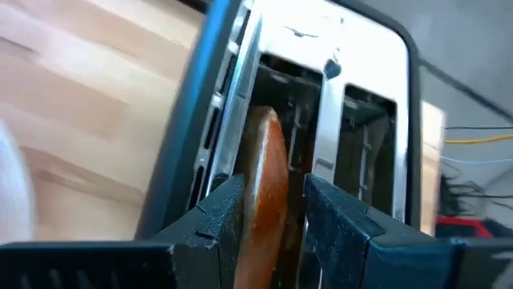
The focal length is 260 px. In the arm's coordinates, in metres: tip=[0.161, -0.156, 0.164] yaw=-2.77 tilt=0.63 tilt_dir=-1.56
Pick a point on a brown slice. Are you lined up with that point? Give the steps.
Brown slice: pixel (267, 186)
Where the gripper would land if lowered vertically: (279, 189)
Offset right in the image ≈ -0.006 m
Offset up in the image ≈ 0.001 m
Image right, in the arm's axes = (cos(yaw), sin(yaw)) = (cos(-2.77), sin(-2.77)) = (-0.932, -0.363)
Image up, in the arm's axes = (-sin(yaw), cos(yaw)) = (0.363, -0.932)
Move = offset right × image right + offset up × image up = -0.006 × (-0.932, -0.363) + 0.001 × (0.363, -0.932) = (0.006, 0.001) m
Target = tip + move = (0.161, -0.156) + (0.006, 0.001) = (0.167, -0.155) m
Distance to move = √(0.006² + 0.001²) = 0.006 m
Lined up (within 0.02 m)? 0.006 < 0.02, so yes
